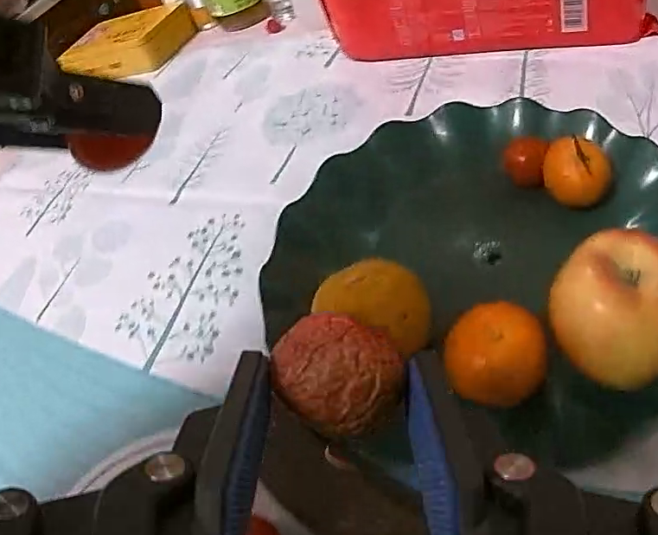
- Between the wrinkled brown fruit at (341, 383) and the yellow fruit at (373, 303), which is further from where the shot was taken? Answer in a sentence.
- The yellow fruit is deeper.
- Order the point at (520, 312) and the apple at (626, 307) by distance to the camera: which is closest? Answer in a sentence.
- It's the apple at (626, 307).
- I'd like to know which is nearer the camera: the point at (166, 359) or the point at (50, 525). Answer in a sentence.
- The point at (50, 525) is nearer the lens.
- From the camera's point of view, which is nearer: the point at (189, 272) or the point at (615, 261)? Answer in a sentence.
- The point at (615, 261) is in front.
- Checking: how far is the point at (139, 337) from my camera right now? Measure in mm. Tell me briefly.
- Maybe 322mm.
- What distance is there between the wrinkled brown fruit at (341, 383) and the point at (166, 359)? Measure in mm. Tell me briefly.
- Somewhere around 216mm.
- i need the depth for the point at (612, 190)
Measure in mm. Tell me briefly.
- 271mm from the camera.
